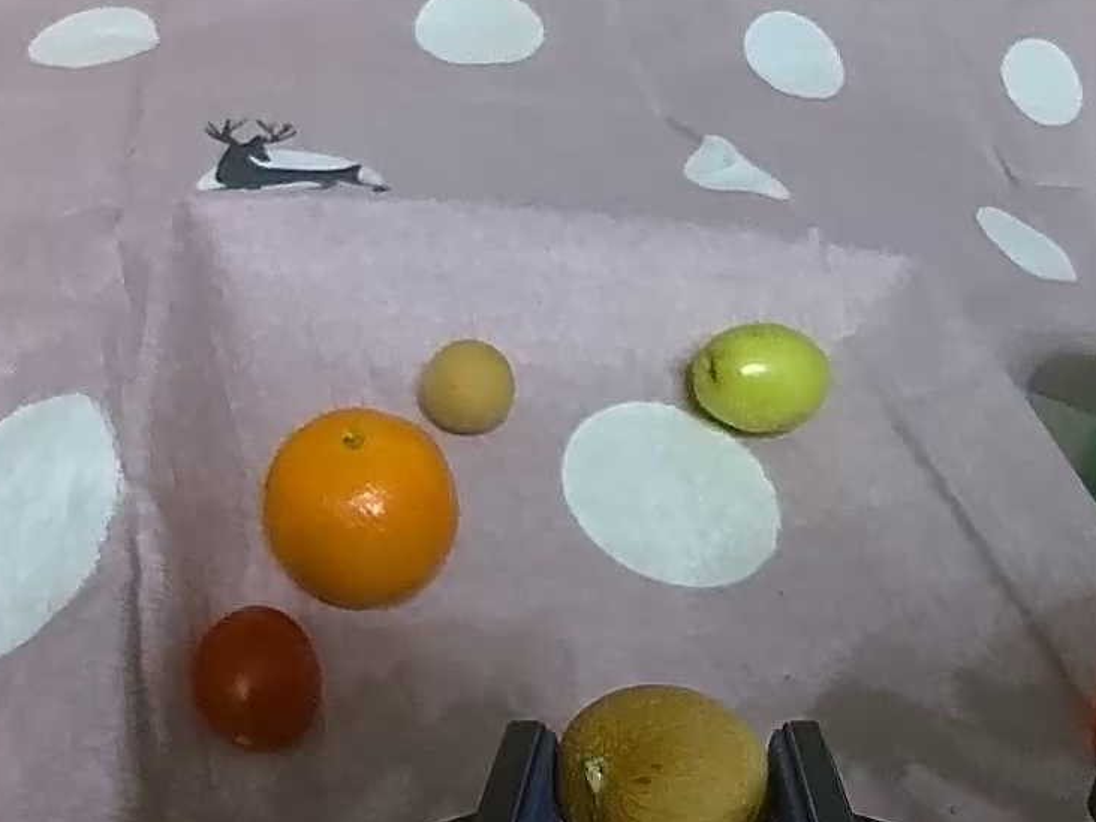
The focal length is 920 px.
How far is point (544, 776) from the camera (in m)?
0.108
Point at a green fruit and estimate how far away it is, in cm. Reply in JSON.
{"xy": [759, 375], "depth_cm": 28.1}
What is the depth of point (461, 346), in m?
0.254
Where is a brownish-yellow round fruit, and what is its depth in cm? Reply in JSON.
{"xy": [662, 786], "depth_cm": 10.6}
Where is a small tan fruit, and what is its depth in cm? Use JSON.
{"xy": [467, 387], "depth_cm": 25.0}
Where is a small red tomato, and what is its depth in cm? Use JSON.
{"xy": [253, 679], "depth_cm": 16.9}
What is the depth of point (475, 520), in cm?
24.2
